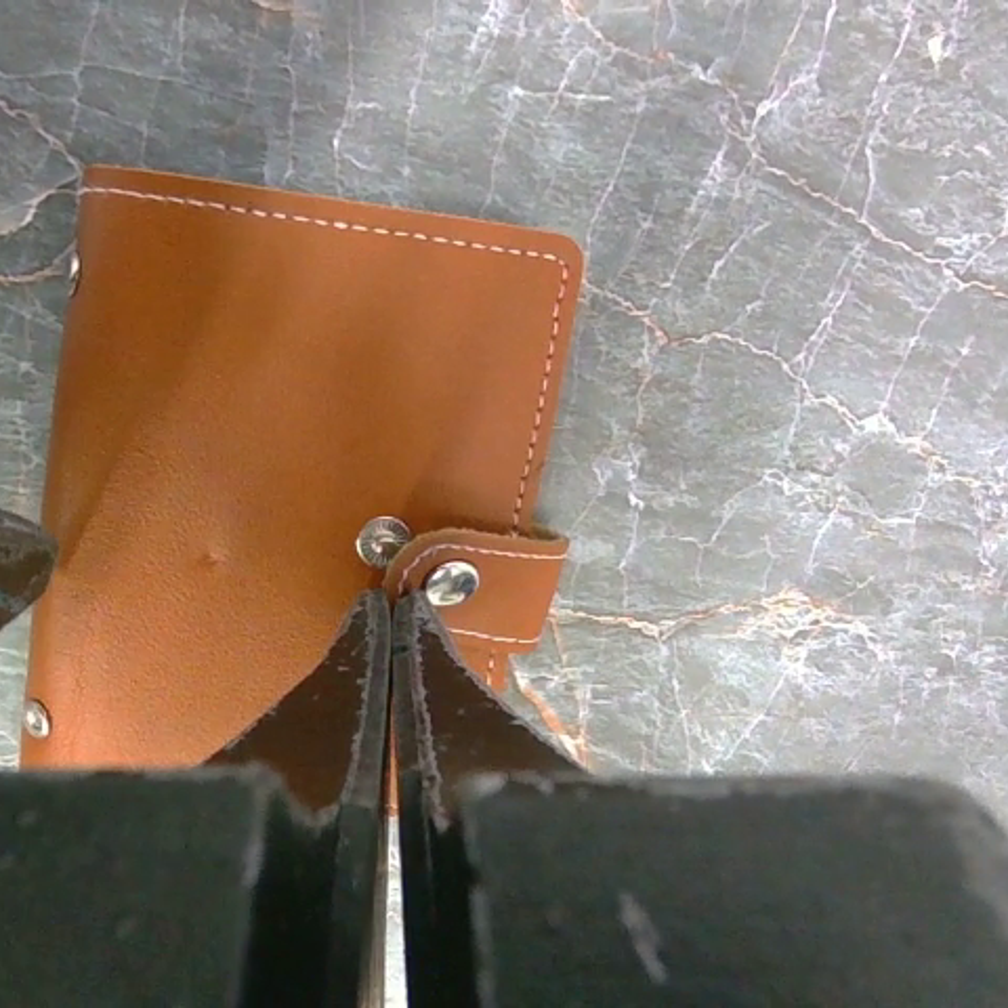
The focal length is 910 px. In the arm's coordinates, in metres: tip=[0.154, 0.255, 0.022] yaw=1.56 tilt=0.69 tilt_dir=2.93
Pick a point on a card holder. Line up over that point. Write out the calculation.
Card holder: pixel (318, 341)
Going straight down, the gripper lands at: (377, 576)
Gap right in the image ≈ -0.011 m
Gap up in the image ≈ 0.043 m
Image right, in the arm's axes = (cos(yaw), sin(yaw)) = (cos(1.56), sin(1.56)) = (0.011, 1.000)
Image up, in the arm's axes = (-sin(yaw), cos(yaw)) = (-1.000, 0.011)
Move = gap right × image right + gap up × image up = -0.011 × (0.011, 1.000) + 0.043 × (-1.000, 0.011) = (-0.043, -0.011) m
Goal = tip + move = (0.154, 0.255) + (-0.043, -0.011) = (0.111, 0.244) m
Distance to move = √((-0.043)² + (-0.011)²) = 0.044 m
Lined up before moving (within 0.02 m)? 0.044 ≥ 0.02, so no
